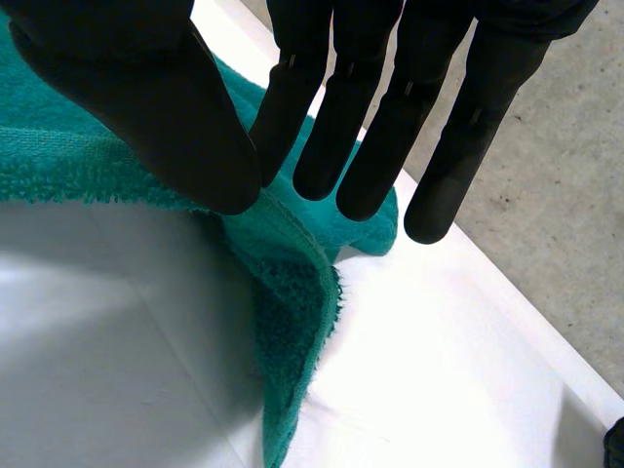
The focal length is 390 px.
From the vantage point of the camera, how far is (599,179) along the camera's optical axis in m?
0.50

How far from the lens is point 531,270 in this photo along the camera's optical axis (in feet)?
1.83

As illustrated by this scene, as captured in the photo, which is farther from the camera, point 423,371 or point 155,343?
point 423,371

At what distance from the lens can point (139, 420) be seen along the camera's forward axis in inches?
4.70

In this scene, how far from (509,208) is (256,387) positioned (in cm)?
52.9

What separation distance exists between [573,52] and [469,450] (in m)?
0.53

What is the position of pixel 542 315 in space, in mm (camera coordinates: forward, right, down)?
(554, 340, 123)

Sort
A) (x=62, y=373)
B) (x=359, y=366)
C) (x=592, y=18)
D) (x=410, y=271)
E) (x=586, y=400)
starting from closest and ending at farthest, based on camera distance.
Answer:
(x=62, y=373) < (x=359, y=366) < (x=410, y=271) < (x=586, y=400) < (x=592, y=18)

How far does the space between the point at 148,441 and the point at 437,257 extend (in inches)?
13.78

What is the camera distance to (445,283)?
0.37 meters

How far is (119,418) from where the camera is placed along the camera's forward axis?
116 mm

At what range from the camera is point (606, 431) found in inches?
14.73

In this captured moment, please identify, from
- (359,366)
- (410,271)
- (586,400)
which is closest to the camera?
(359,366)

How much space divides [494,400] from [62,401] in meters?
0.27

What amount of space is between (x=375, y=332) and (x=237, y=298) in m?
0.10

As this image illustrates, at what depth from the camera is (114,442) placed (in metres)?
0.11

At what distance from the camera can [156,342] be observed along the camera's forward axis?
0.14 metres

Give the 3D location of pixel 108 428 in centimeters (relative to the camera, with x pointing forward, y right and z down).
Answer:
(11.3, -5.9, 5.9)

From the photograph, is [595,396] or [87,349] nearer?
[87,349]

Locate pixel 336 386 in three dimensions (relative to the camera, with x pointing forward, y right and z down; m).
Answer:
(0.180, 0.013, 0.073)

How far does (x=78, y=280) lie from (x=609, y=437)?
1.423 feet

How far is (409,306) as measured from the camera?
0.28 meters

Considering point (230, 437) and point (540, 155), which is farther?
point (540, 155)
